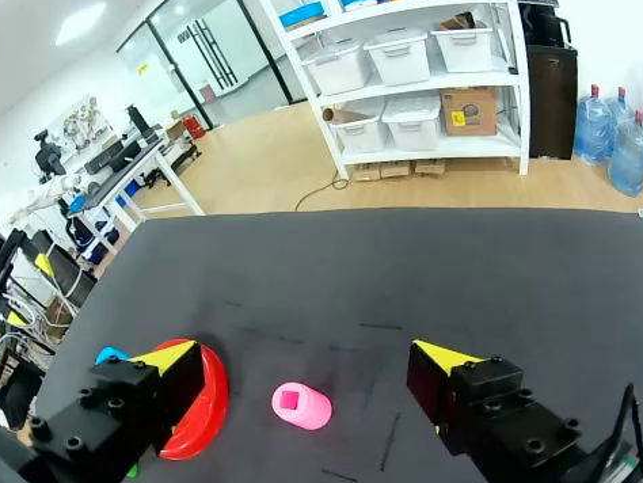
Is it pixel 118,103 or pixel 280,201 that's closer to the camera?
pixel 280,201

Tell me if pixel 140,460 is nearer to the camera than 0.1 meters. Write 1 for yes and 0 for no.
1

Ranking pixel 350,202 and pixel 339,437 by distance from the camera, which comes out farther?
pixel 350,202

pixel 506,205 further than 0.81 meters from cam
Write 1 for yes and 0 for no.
1

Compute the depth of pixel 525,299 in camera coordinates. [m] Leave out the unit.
0.243

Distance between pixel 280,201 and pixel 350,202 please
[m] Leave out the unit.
0.515

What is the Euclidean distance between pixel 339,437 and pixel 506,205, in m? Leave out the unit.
1.324

